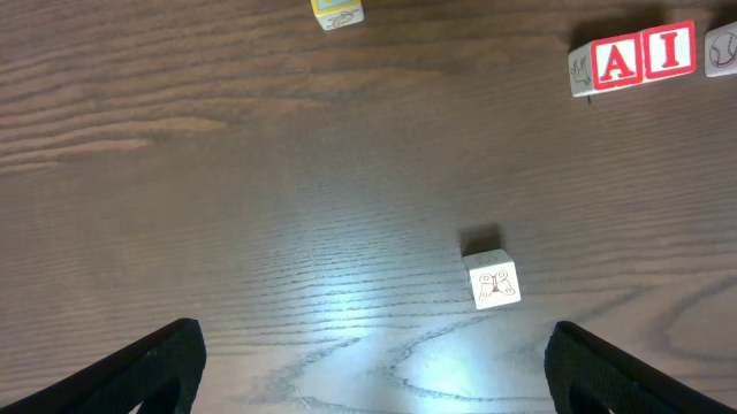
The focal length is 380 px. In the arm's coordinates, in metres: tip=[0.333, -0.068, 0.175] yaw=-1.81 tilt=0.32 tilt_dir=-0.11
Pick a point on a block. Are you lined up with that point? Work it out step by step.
Block: at (489, 265)
Spot straight below the gripper: (381, 218)
Offset right in the picture ≈ 0.072 m
Offset up in the picture ≈ -0.025 m
Picture right, in the arm's axes = (cos(yaw), sin(yaw)) = (cos(-1.81), sin(-1.81)) = (-0.237, -0.972)
Picture up, in the arm's axes = (-sin(yaw), cos(yaw)) = (0.972, -0.237)
Move = offset right · picture right + offset up · picture up = 0.072 · (-0.237, -0.972) + (-0.025) · (0.972, -0.237) = (-0.041, -0.064) m
Goal = tip + move = (0.333, -0.068) + (-0.041, -0.064) = (0.292, -0.132) m
Length of the move = √((-0.041)² + (-0.064)²) = 0.076 m
Lined up (within 0.02 m)? 0.076 ≥ 0.02, so no
